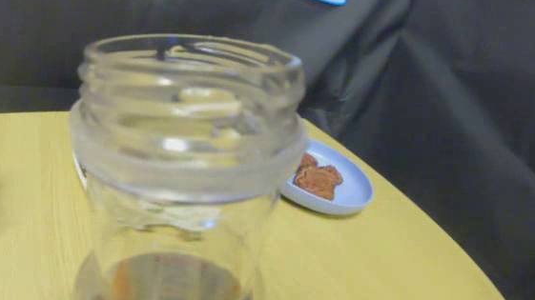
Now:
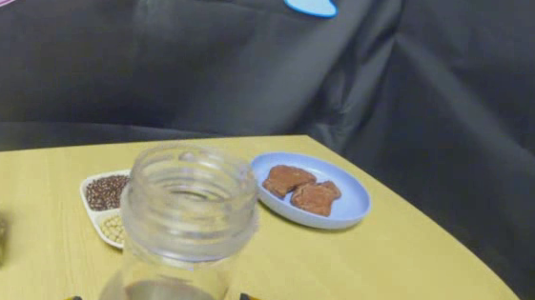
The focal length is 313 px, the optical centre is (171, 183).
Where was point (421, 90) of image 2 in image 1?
[421, 86]
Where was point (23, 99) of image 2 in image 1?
[15, 63]
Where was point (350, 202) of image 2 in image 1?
[352, 189]
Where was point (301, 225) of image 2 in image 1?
[305, 208]
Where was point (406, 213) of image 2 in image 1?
[404, 205]
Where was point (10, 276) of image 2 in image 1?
out of view
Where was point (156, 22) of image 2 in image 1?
out of view
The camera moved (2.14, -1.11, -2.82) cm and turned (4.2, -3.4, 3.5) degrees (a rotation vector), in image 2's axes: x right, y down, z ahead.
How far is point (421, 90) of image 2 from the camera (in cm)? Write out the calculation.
Match in image 1: (421, 86)
Lens distortion: too large to triangulate
Depth by eye ≈ 71.7 cm
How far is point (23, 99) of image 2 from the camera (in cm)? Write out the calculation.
Match in image 1: (15, 63)
Lens distortion: too large to triangulate
Depth by eye ≈ 57.9 cm
